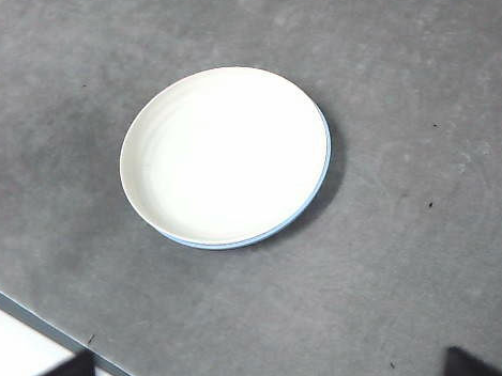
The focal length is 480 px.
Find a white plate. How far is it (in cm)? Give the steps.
Position in the image: (224, 154)
Endpoints: (154, 228), (295, 87)
Span in pixels = √((295 - 154)² + (228 - 87)²) = 199 px
Physical span ≈ 19.7 cm
Depth = focal length × physical span / span in pixels = 480 × 19.7 / 199 = 47.5 cm
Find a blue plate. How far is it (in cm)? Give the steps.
Position in the image: (310, 193)
Endpoints: (154, 228), (296, 86)
Span in pixels = √((296 - 154)² + (228 - 86)²) = 201 px
Physical span ≈ 19.8 cm
Depth = focal length × physical span / span in pixels = 480 × 19.8 / 201 = 47.3 cm
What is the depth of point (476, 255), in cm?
40.2
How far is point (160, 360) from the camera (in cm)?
42.2
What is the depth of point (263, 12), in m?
0.581
